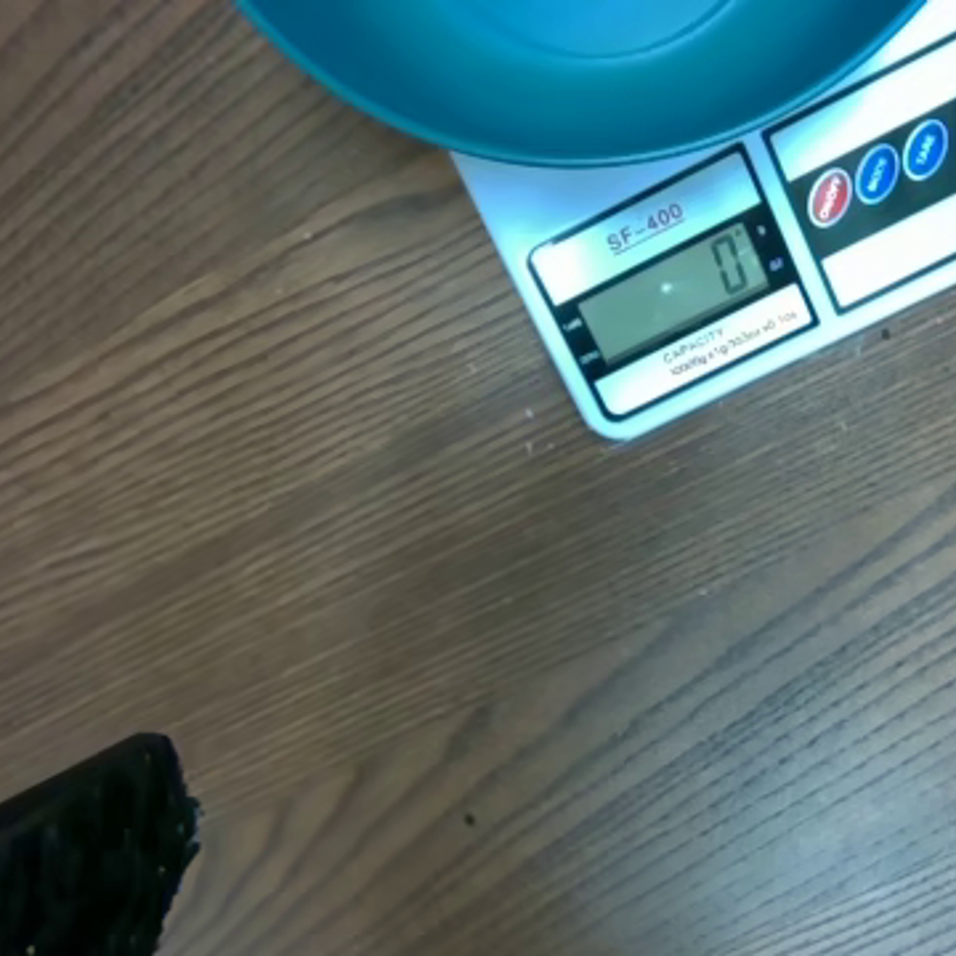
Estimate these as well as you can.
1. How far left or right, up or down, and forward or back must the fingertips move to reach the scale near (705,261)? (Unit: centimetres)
Right 2.7 cm / up 2.0 cm / forward 17.7 cm
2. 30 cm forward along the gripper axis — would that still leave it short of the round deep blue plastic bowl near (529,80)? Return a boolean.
False
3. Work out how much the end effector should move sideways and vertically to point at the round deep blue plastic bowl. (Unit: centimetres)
Left 2.1 cm / up 6.7 cm
